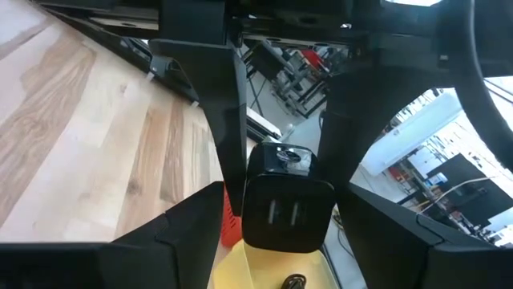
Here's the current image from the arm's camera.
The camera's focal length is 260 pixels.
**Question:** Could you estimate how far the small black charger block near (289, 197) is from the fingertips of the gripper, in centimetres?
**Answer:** 1.6

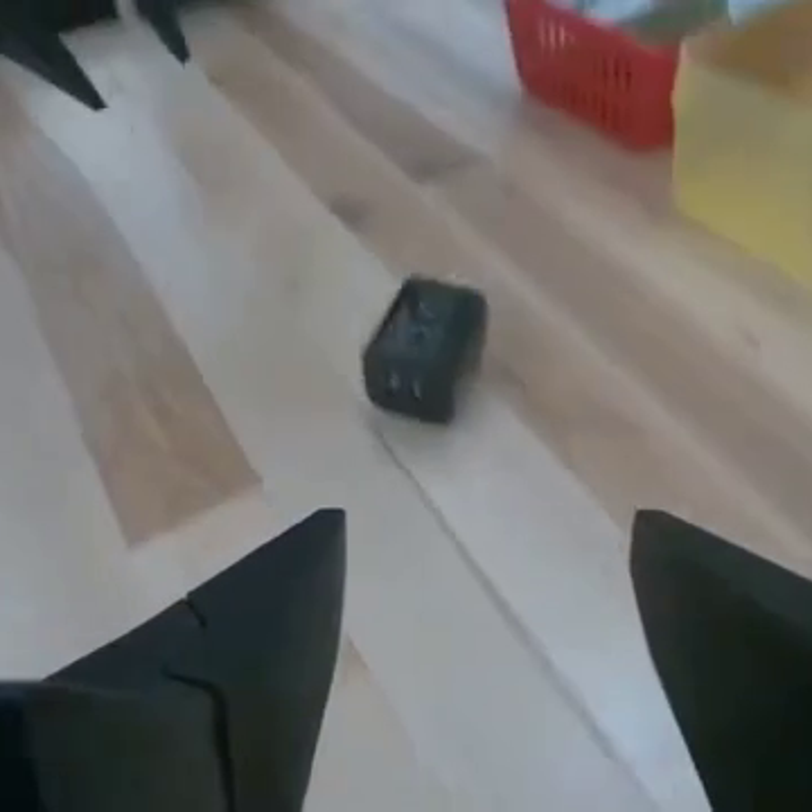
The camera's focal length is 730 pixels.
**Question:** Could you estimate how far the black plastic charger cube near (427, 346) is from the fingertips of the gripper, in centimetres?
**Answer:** 13.5

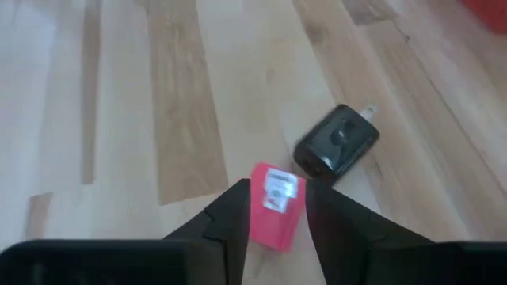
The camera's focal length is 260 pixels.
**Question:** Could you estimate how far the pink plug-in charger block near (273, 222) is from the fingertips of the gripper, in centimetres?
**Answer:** 2.4

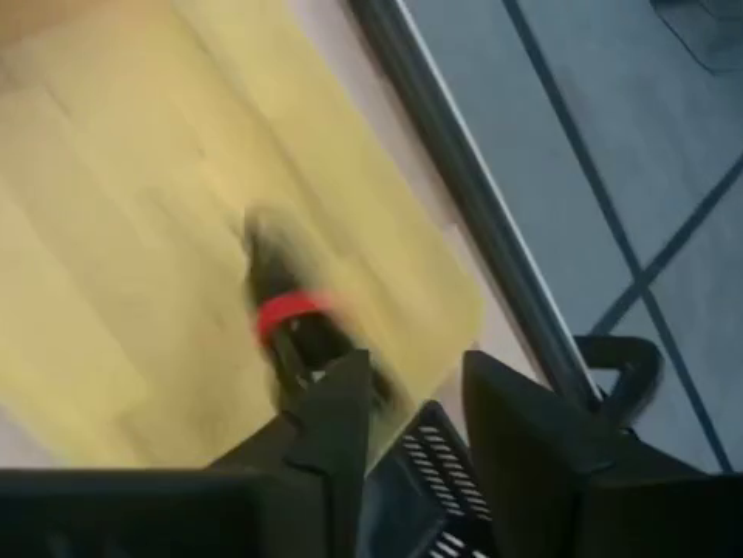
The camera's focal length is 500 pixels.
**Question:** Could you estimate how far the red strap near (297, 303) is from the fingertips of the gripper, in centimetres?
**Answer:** 18.4

